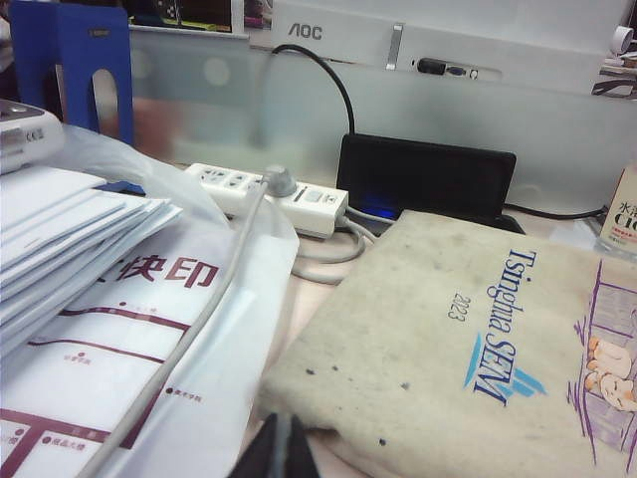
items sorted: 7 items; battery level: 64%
From the camera's point of view, is the power strip at (270, 195) or pixel (13, 435) farther away? Reply in plain English.
The power strip at (270, 195) is further away.
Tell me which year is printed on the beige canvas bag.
2023
How far off is pixel (63, 288) from whoever took this picture? Reply in plain English.
It's 29.2 centimetres away.
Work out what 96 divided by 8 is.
12
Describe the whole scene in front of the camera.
A cluttered desk holds a beige canvas bag with printed text and drawings, a white power strip with a grey cable plugged in, and a black device leaning at the back. On the left, a stack of white papers lies on a plastic bag with dark red printing. A frosted partition runs behind them, with a blue object on the left and a white AOC-branded item above.
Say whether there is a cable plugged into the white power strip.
Yes, a grey cable is plugged into it.
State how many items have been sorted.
7 items
